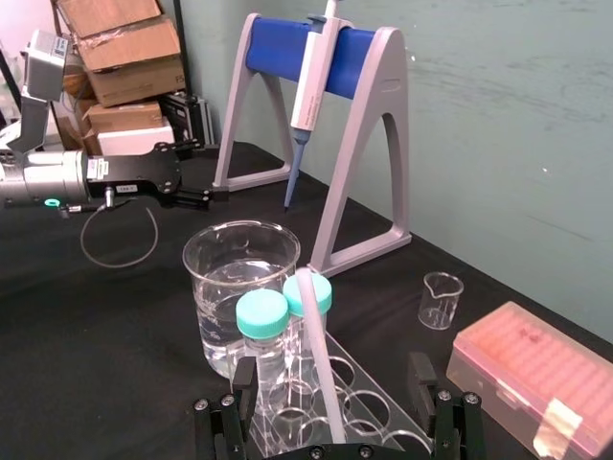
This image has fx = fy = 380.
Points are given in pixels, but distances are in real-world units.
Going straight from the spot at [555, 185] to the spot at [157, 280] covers 627 millimeters.
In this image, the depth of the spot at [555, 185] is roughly 619 millimeters.
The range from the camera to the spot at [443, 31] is 692 millimeters.
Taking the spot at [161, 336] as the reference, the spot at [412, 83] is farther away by 403 millimeters.
